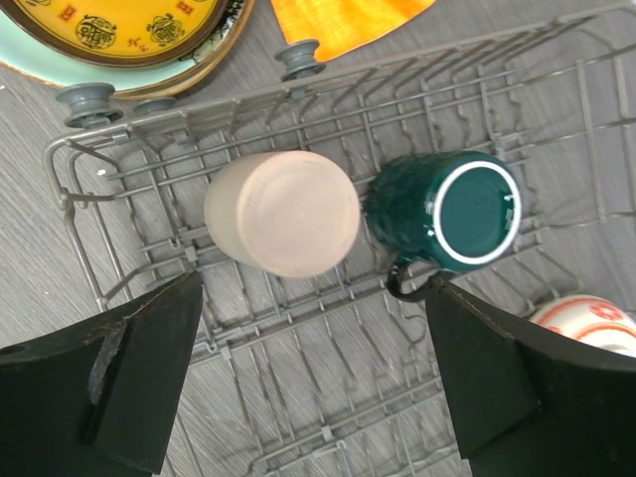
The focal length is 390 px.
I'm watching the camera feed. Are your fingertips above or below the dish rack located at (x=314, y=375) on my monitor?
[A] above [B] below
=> A
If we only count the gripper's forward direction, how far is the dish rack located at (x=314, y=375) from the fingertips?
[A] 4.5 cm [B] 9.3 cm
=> A
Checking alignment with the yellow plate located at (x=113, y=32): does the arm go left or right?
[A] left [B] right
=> A
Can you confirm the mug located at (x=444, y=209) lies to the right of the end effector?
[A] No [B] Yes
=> B
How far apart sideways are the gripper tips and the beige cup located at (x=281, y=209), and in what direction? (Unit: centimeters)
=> left: 1.5 cm
